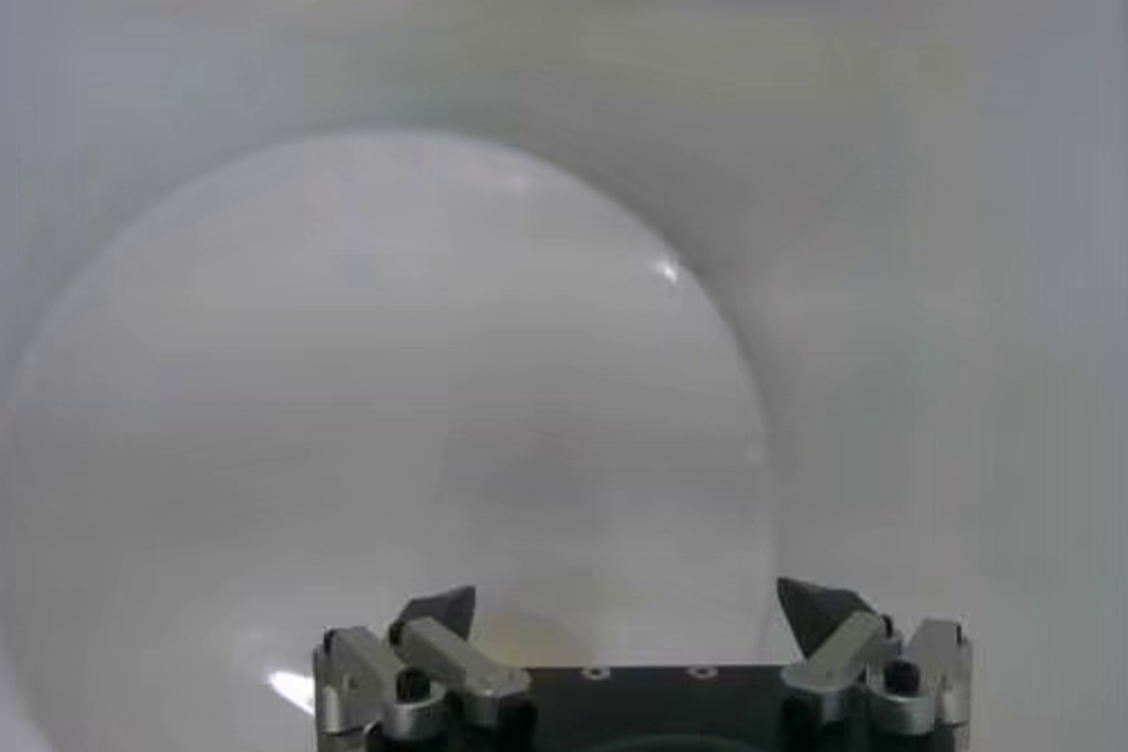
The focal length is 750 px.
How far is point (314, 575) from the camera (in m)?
0.31
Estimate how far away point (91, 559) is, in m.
0.29
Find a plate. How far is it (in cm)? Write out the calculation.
Pixel: (325, 451)
Endpoints: (5, 603), (724, 321)
Size in pixels = √((724 - 5)² + (603 - 321)²) = 772 px
True size ≈ 31.0 cm
Depth = focal length × true size / size in pixels = 750 × 31.0 / 772 = 30.1 cm
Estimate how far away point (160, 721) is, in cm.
29.3
